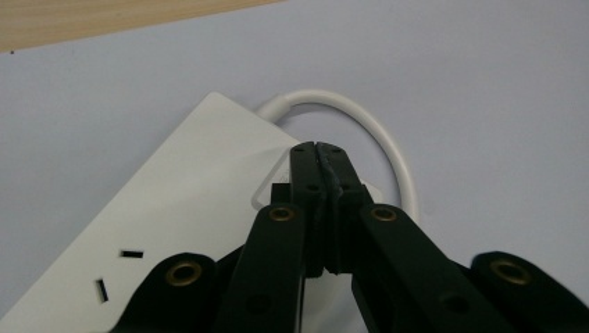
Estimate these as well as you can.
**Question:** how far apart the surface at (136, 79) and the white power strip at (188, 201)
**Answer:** 8.7 cm

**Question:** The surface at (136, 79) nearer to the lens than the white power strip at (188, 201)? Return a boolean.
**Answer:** false

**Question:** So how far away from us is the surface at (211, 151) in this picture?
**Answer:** 11.9 cm

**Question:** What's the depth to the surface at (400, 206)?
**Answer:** 14.2 cm

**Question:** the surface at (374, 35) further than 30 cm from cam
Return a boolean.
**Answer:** false

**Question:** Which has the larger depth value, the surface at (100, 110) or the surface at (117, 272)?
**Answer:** the surface at (100, 110)

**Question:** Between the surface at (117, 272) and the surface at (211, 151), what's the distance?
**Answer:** 5.3 cm

